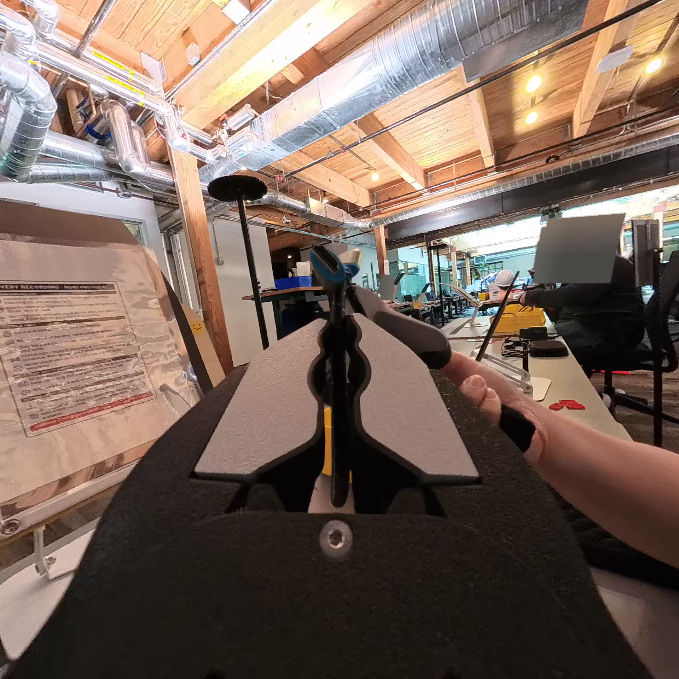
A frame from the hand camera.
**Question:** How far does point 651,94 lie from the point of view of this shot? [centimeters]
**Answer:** 397.0

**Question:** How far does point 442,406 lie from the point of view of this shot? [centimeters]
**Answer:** 8.2

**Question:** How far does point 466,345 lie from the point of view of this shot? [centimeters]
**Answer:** 166.0

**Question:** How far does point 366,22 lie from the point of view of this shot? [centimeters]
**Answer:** 254.4

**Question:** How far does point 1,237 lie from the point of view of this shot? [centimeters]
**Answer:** 32.9

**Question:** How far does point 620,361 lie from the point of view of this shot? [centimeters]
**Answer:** 166.1

